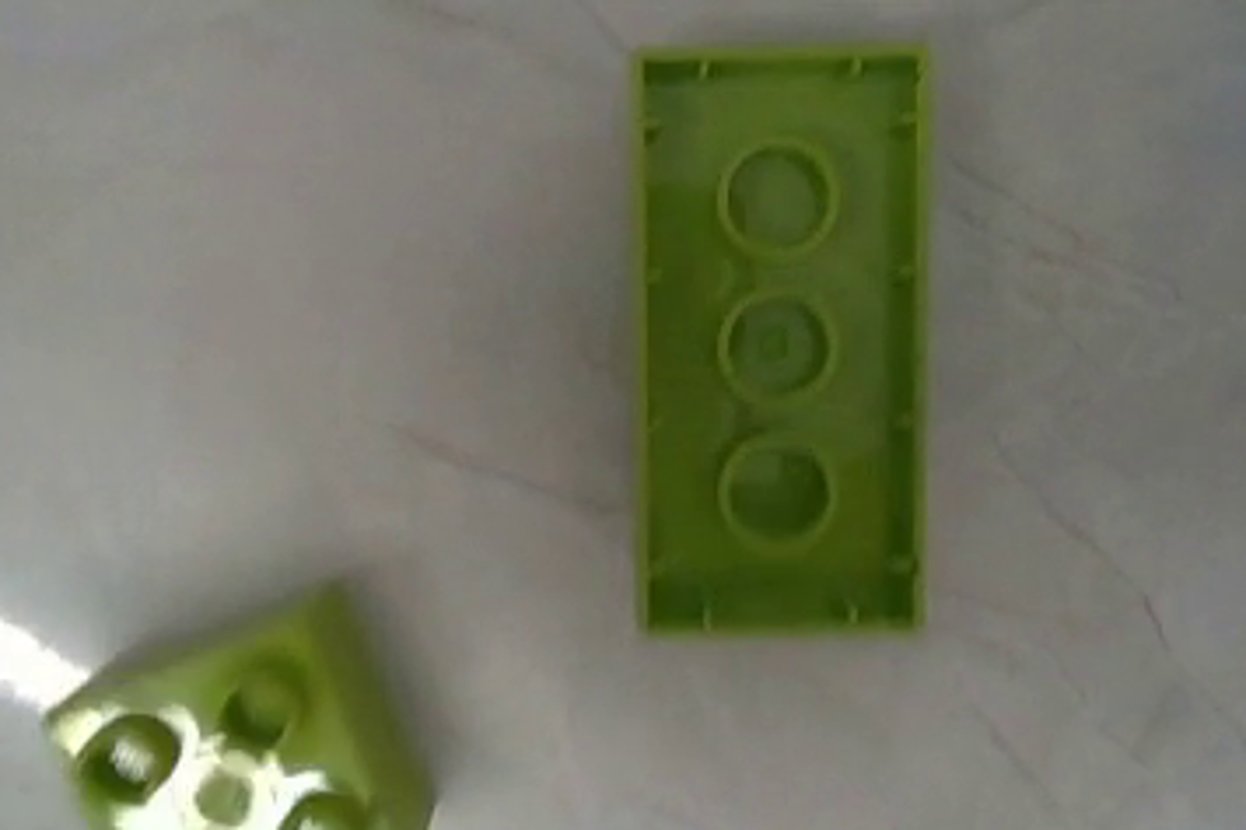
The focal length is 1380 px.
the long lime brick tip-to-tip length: 6.3 centimeters.
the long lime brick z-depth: 15.1 centimeters.
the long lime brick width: 3.0 centimeters.
